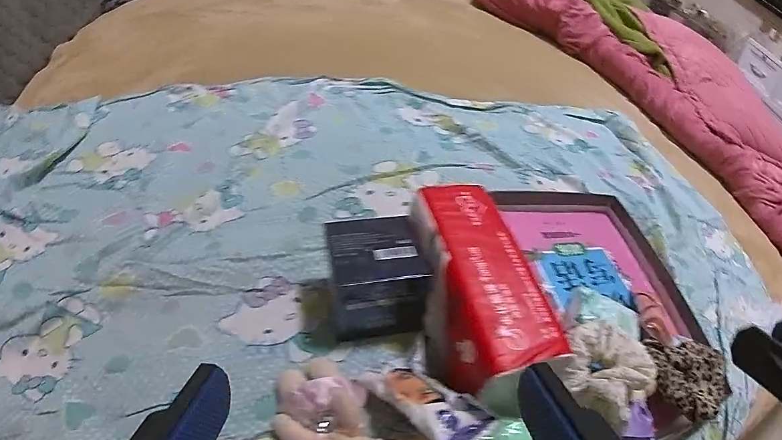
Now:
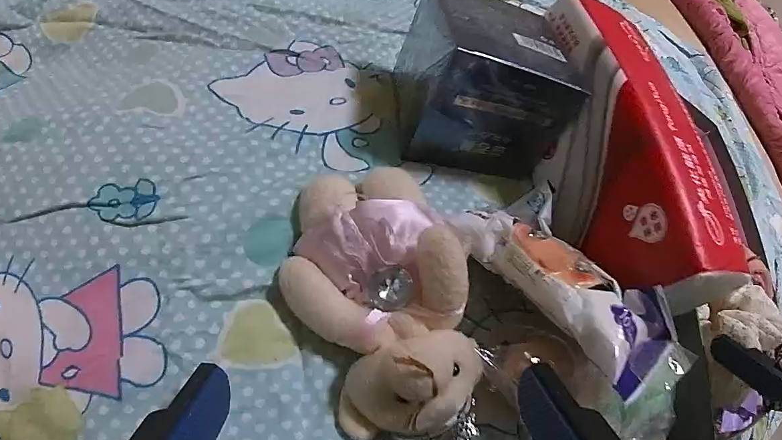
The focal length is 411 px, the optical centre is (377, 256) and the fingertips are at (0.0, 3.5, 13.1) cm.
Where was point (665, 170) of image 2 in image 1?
[474, 315]
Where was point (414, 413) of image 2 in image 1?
out of view
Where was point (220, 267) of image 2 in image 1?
[244, 426]
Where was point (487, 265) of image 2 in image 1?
[382, 398]
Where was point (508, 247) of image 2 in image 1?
[388, 387]
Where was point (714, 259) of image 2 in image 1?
[513, 361]
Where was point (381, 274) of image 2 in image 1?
[320, 416]
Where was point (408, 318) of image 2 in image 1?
[337, 434]
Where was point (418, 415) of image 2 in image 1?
out of view
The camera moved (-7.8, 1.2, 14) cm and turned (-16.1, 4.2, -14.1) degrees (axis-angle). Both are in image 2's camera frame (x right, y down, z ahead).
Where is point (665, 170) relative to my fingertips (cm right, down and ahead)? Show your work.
Match in image 1: (474, 315)
Lens distortion: too large to triangulate
Depth by eye ≈ 13.7 cm
Right of the camera ≈ 11.9 cm
Down from the camera ≈ -3.5 cm
From the fingertips = (right, down, depth) - fingertips = (11.9, -3.5, 13.7) - (0.0, 3.5, 13.1) = (11.9, -7.0, 0.6) cm
Between the fingers? no
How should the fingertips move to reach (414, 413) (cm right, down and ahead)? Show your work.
Match in image 1: out of view, so can't triangulate
Depth by eye ≈ 13.1 cm
Right of the camera ≈ 1.2 cm
Down from the camera ≈ 5.3 cm
From the fingertips = (right, down, depth) - fingertips = (1.2, 5.3, 13.1) - (0.0, 3.5, 13.1) = (1.2, 1.8, 0.0) cm
Between the fingers? maybe
